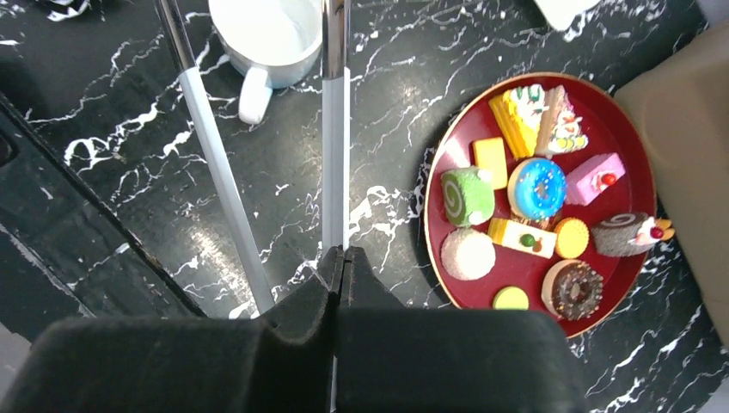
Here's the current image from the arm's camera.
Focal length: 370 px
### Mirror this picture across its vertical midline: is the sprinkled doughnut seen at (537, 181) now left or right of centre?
left

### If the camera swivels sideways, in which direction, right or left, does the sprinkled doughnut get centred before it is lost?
right

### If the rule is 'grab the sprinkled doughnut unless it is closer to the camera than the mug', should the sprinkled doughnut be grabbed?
yes

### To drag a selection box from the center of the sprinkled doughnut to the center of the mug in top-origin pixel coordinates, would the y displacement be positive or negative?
negative

